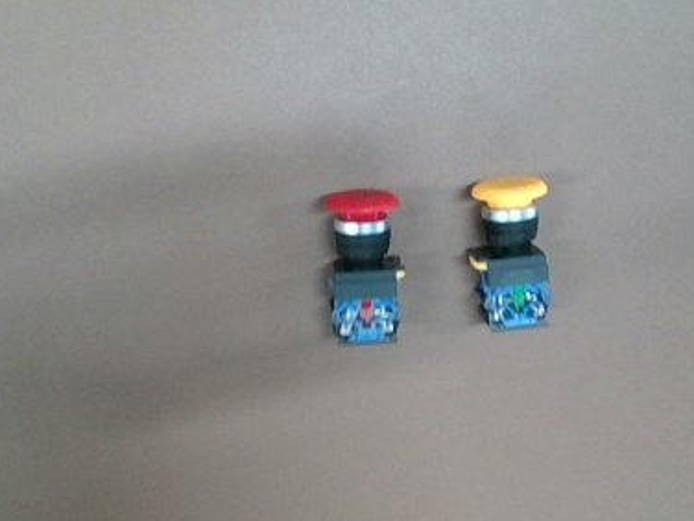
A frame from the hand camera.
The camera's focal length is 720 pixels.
depth of the red-capped button @ (362, 274) (centimetres): 36.8
distance camera to the orange-capped twin @ (512, 263) (centimetres): 37.2
the spot at (294, 174) distance from viewpoint (centimetres): 38.3
